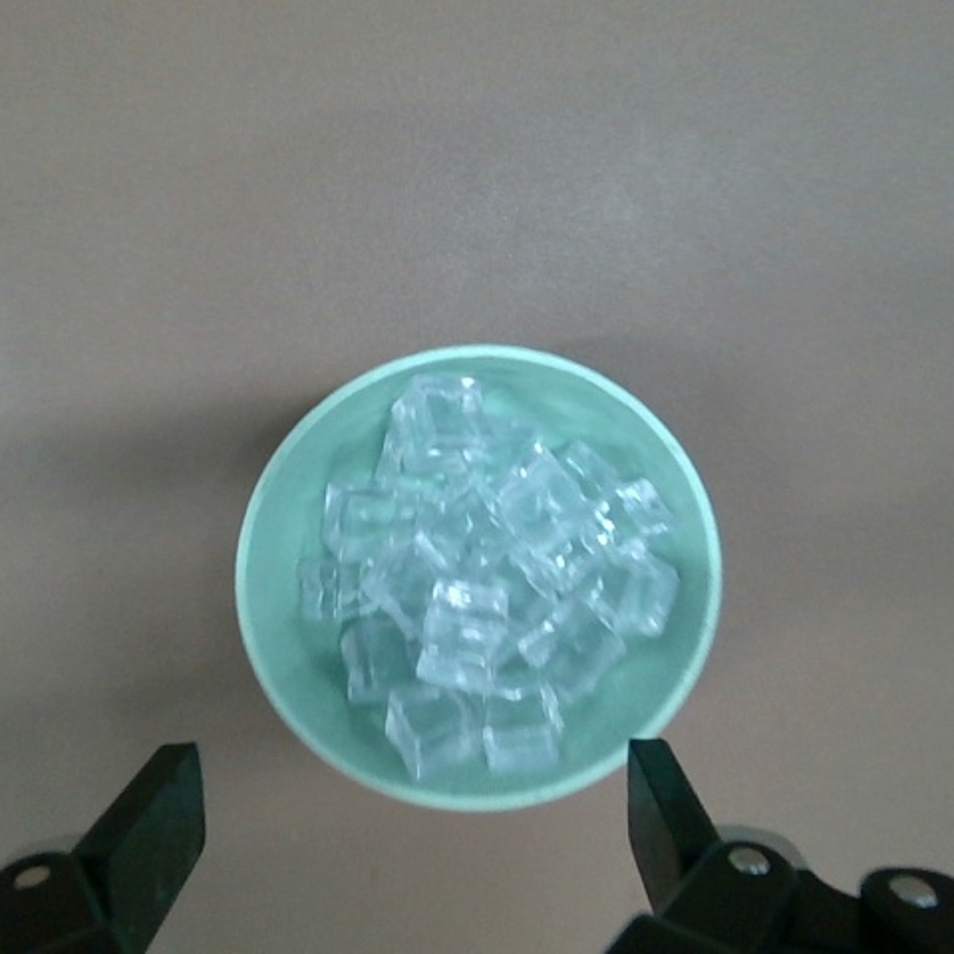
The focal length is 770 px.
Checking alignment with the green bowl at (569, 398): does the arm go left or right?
Right.
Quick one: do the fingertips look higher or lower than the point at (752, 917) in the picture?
Higher.
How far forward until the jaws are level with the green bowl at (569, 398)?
Around 2.1 in.
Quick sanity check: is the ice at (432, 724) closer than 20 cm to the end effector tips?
Yes.
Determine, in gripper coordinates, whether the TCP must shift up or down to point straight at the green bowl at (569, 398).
Up.
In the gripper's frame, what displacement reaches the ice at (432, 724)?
Right: 0.1 in, then down: 0.9 in, then forward: 2.6 in.
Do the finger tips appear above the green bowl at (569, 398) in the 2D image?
No.
